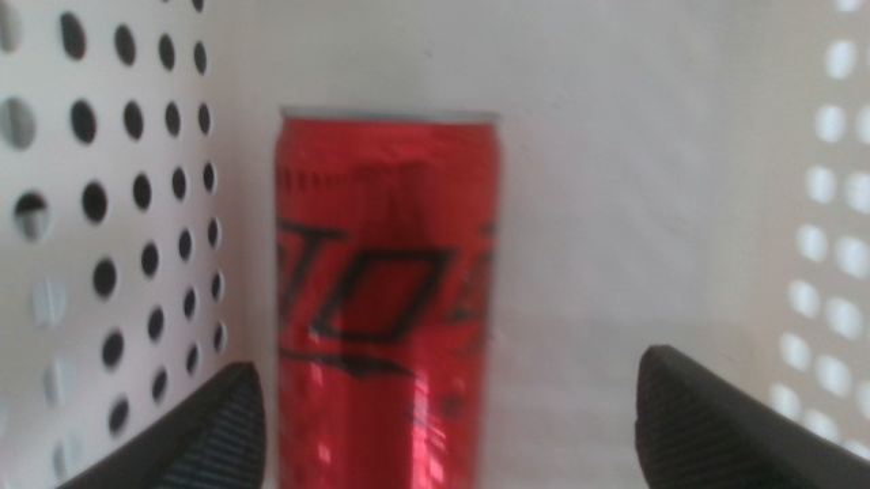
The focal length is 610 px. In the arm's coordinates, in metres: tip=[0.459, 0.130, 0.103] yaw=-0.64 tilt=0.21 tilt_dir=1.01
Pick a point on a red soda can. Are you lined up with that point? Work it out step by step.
Red soda can: pixel (388, 294)
Where the gripper would land: (454, 340)
Offset right in the image ≈ -0.016 m
Offset up in the image ≈ 0.014 m
Image right, in the arm's axes = (cos(yaw), sin(yaw)) = (cos(-0.64), sin(-0.64)) = (0.802, -0.597)
Image up, in the arm's axes = (-sin(yaw), cos(yaw)) = (0.597, 0.802)
Move = offset right · image right + offset up · image up = -0.016 · (0.802, -0.597) + 0.014 · (0.597, 0.802) = (-0.004, 0.021) m
New position = tip + move = (0.459, 0.130) + (-0.004, 0.021) = (0.455, 0.151) m
Distance to move = √((-0.004)² + 0.021²) = 0.021 m
Lined up (within 0.02 m)? 0.021 ≥ 0.02, so no
